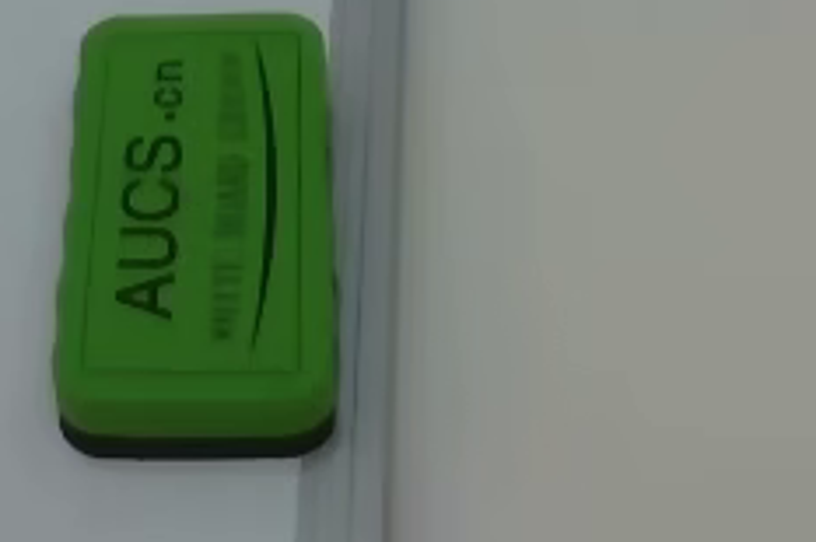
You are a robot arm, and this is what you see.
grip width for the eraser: 6 centimeters
